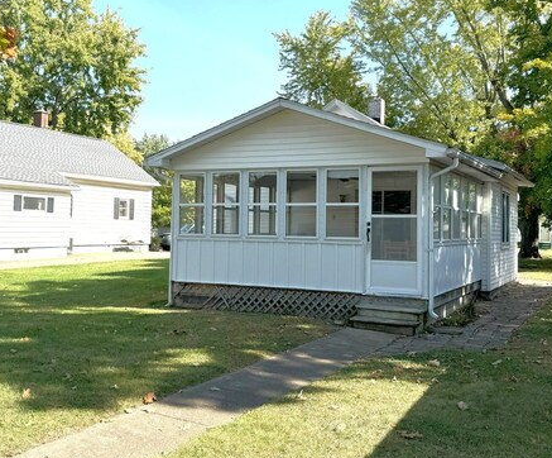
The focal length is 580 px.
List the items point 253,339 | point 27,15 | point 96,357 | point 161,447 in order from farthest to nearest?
point 27,15
point 253,339
point 96,357
point 161,447

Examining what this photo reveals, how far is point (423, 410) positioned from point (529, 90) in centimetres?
1998

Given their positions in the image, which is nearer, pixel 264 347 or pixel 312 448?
pixel 312 448

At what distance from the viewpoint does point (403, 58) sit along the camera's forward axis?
109ft

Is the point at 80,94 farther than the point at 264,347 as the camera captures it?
Yes

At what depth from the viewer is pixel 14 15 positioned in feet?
129

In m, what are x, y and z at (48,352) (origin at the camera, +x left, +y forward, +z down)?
(2.91, 7.31, 1.58)

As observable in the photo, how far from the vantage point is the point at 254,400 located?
5824 mm

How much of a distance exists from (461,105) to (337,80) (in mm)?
8487

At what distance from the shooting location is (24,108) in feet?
134

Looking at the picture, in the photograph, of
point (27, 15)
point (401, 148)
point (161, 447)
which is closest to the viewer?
point (161, 447)

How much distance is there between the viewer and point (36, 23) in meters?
40.0

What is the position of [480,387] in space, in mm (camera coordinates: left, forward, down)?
(-2193, 6426, 1701)

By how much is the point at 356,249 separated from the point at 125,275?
9977 mm

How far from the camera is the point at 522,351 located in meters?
8.51

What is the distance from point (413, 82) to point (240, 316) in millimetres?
25386

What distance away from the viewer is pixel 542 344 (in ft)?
29.4

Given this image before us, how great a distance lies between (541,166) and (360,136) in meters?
12.4

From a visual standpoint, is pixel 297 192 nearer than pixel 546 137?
Yes

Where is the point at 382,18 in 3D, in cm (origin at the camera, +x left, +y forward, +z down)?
(-607, 3332, -1208)

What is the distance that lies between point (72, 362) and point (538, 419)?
4.98 m

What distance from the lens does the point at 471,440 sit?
15.8 ft

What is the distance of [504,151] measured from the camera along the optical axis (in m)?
23.4
